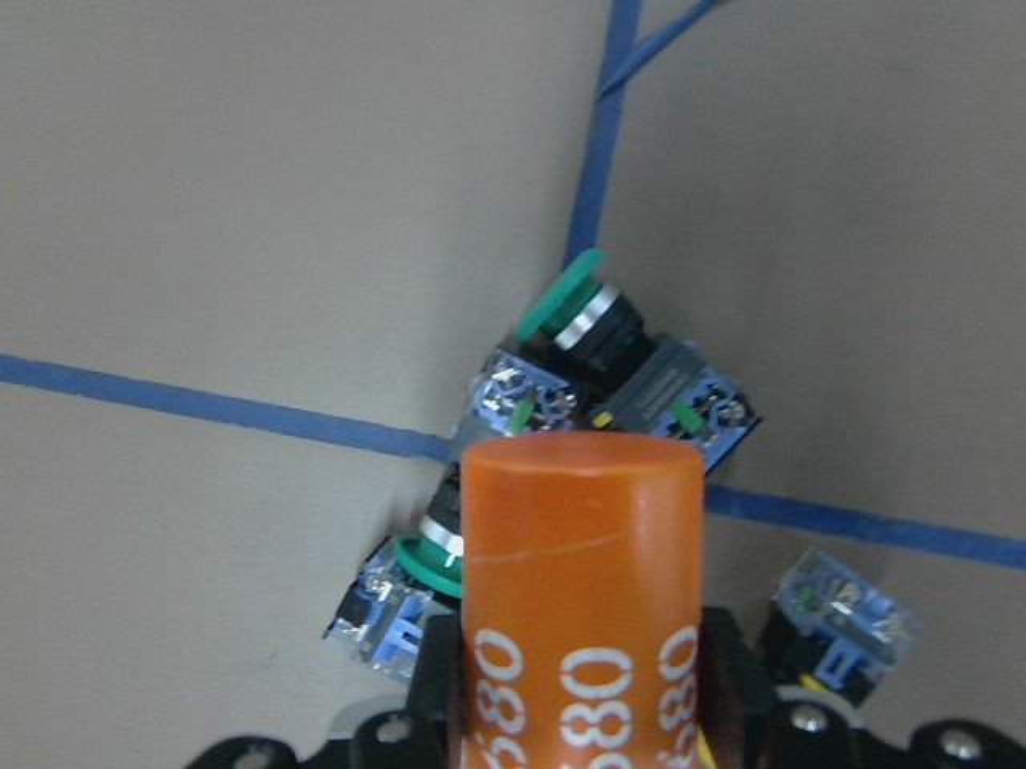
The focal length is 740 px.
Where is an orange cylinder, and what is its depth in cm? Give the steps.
Location: (582, 521)
Endpoints: (464, 599), (699, 599)
Size in pixels = 699 - 464 = 235 px
Physical size ~ 4.4 cm
Distance from the camera = focal length * physical size / size in pixels = 740 * 4.4 / 235 = 13.9 cm
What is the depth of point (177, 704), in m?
0.28
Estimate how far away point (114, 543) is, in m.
0.27
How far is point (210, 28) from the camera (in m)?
0.26
